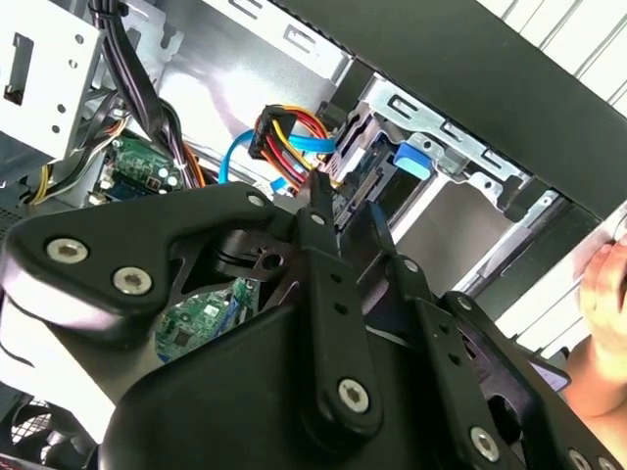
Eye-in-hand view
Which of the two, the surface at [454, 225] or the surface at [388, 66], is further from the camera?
The surface at [454, 225].

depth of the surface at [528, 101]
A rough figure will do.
15 cm.

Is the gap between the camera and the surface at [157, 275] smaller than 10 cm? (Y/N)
Y.

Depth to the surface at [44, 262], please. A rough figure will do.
6 cm.

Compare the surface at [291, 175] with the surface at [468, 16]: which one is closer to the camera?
The surface at [468, 16].

